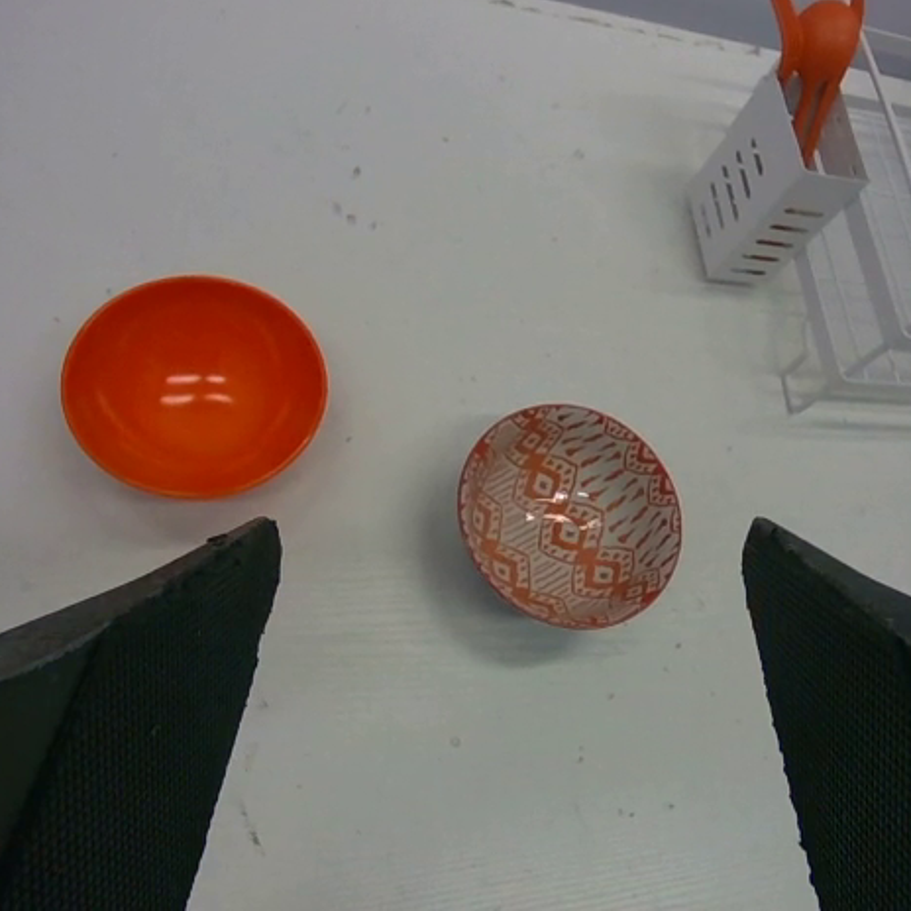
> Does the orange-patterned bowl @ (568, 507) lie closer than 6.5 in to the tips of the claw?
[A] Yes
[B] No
B
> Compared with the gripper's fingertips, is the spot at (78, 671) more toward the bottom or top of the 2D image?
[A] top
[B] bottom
B
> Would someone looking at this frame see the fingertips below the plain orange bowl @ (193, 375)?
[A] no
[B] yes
B
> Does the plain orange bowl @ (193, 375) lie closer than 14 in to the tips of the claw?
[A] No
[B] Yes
B
